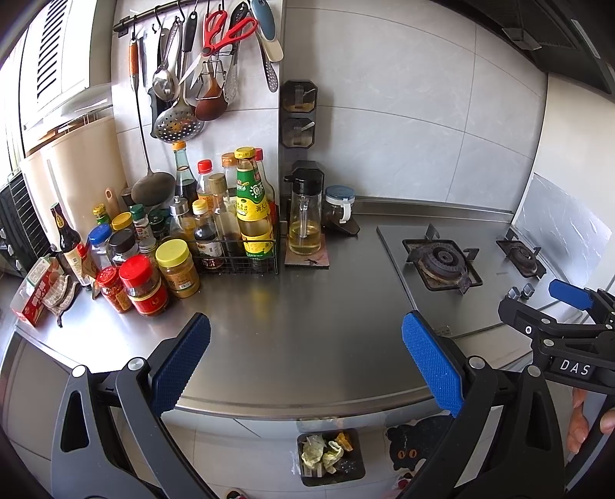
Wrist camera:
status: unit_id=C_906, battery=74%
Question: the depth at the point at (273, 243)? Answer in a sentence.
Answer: Measured from the camera, the point at (273, 243) is 49.3 cm away.

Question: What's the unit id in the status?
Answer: C_906

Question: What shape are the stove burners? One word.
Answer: Round

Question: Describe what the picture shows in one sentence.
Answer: A kitchen with a metal counter holding sauce bottles and jars, utensils hanging on the wall, a two-burner stove on the right, and gripper fingers with blue pads in the foreground.

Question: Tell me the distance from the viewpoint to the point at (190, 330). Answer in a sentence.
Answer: From the lens, the point at (190, 330) is about 9.0 cm away.

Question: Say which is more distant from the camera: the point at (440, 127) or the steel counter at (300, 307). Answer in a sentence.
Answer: In terms of distance to the camera, between the point at (440, 127) and the steel counter at (300, 307) the larger belongs to the point at (440, 127).

